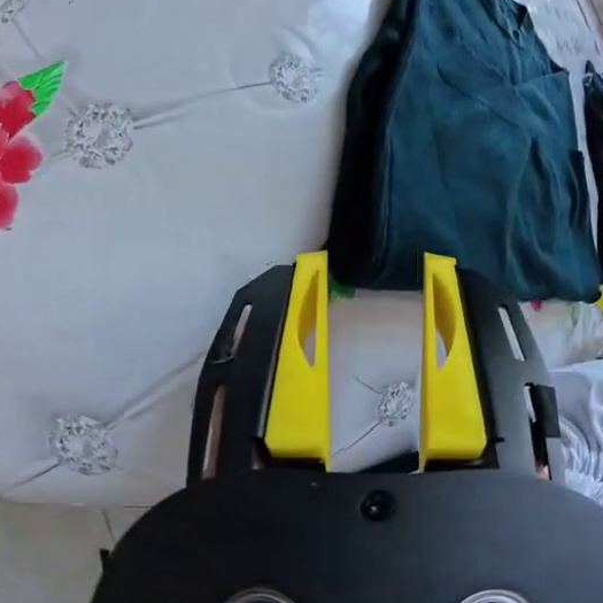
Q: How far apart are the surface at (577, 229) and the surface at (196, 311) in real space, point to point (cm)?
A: 48
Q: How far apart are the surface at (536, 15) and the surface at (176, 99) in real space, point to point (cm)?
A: 66
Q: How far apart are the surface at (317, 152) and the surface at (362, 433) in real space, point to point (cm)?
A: 17
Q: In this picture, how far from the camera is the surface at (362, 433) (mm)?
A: 196
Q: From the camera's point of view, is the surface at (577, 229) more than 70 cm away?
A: No
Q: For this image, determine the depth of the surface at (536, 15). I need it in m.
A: 0.33
